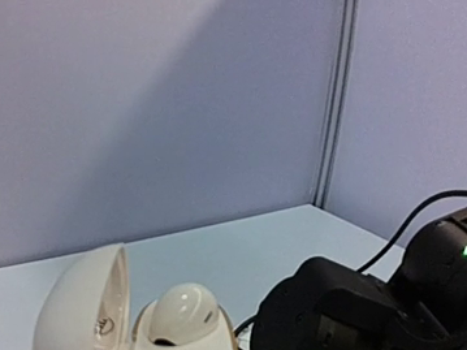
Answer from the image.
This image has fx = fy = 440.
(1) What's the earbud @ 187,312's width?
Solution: 1.4 cm
